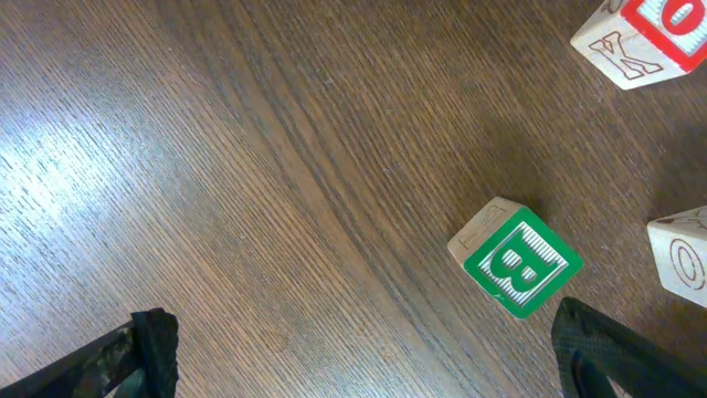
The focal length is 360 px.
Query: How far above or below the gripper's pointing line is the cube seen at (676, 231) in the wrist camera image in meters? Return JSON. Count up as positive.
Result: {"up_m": 0.002}
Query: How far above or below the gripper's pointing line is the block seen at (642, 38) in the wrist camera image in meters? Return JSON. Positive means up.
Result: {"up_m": 0.069}
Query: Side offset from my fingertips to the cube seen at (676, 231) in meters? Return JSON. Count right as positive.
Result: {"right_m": 0.123}
